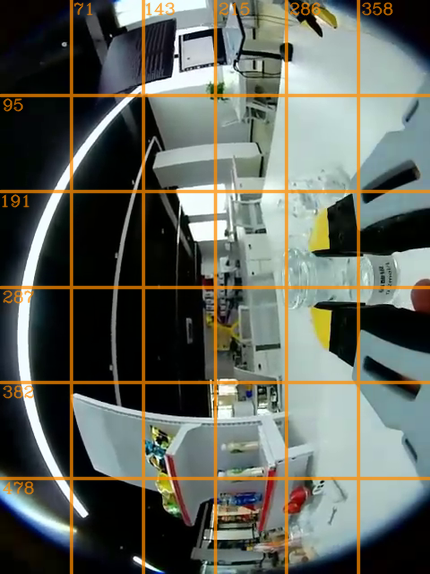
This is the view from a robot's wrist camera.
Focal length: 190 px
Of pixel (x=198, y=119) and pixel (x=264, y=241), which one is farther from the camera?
pixel (x=198, y=119)
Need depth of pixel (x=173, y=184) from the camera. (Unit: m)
4.23 metres
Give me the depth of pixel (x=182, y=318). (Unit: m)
5.37 metres
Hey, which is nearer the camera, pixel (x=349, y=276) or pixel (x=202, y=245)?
pixel (x=349, y=276)
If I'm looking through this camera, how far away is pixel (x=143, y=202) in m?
3.54 metres
